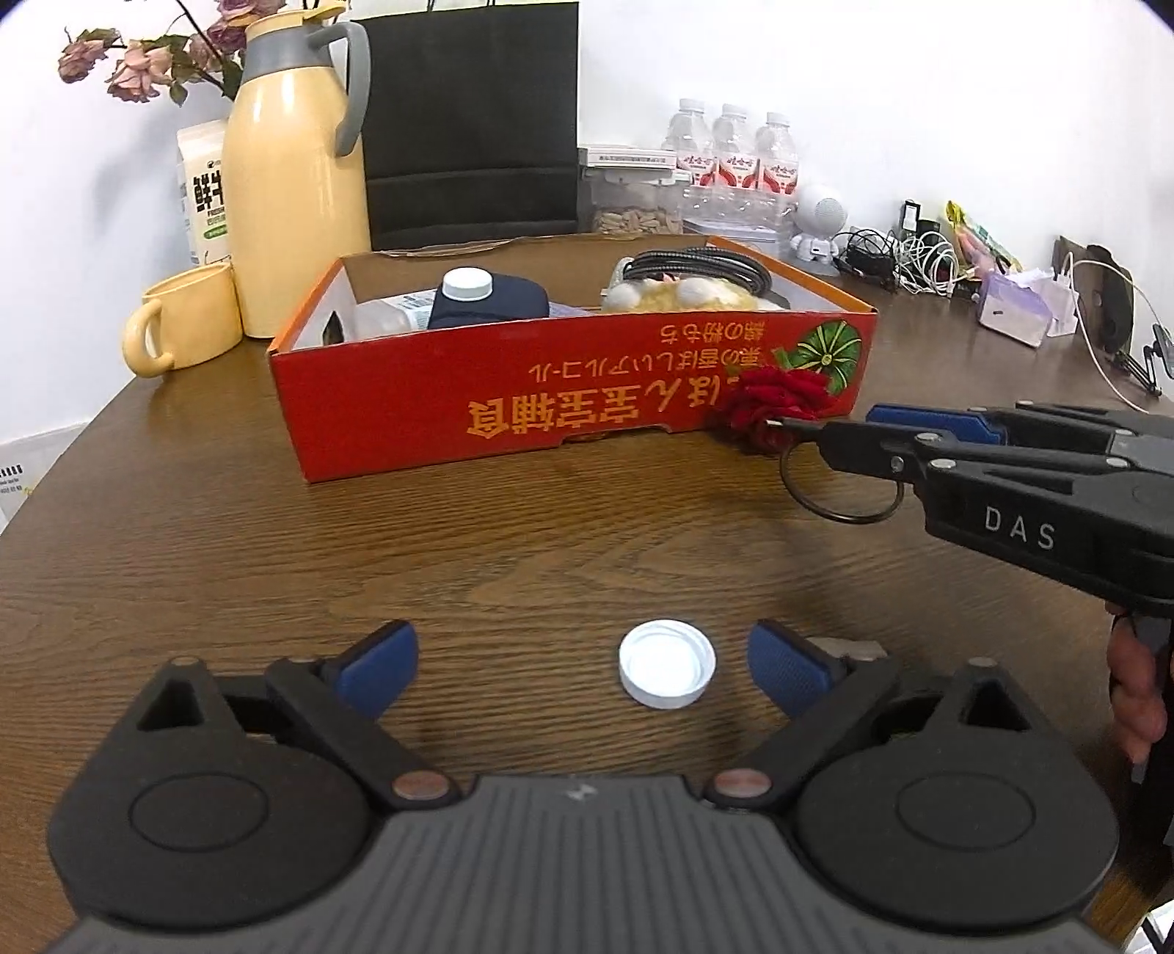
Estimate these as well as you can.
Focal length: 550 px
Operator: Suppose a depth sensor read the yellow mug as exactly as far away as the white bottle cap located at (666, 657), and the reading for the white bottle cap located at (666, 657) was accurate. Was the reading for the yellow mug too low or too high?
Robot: too low
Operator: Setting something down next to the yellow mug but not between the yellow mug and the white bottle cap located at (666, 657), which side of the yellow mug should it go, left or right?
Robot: left
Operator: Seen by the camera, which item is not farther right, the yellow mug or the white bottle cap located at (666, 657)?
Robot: the yellow mug
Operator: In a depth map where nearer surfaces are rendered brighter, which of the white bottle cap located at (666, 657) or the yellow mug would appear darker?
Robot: the yellow mug
